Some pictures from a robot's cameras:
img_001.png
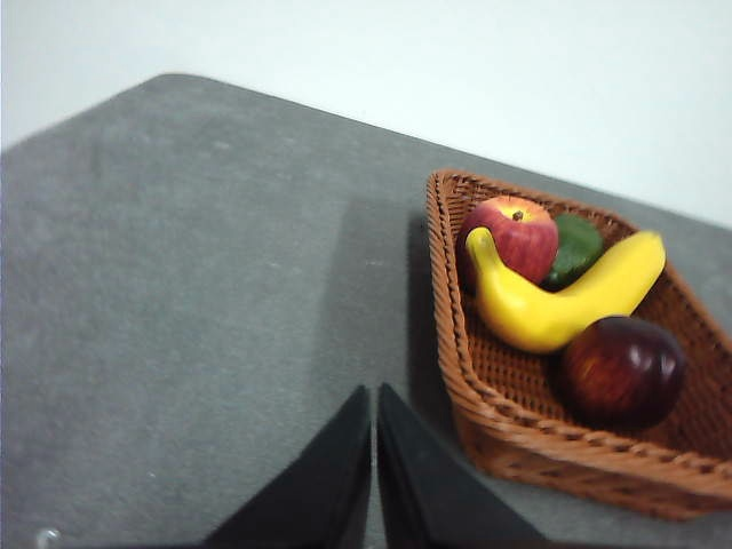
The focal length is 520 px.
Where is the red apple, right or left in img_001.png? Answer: Right.
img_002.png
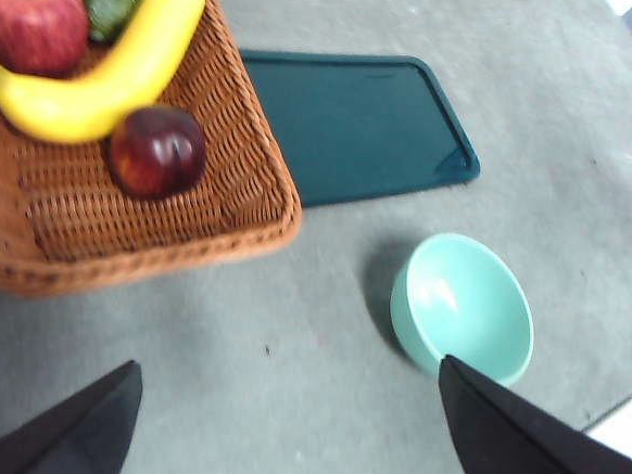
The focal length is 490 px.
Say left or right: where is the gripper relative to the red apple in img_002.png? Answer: Right.
